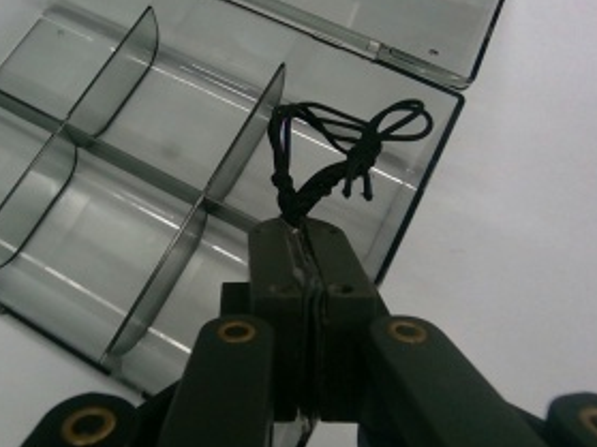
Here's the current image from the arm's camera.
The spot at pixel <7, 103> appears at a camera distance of 0.168 meters.
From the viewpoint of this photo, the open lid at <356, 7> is 0.215 meters away.
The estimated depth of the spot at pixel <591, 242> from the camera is 0.184 meters.
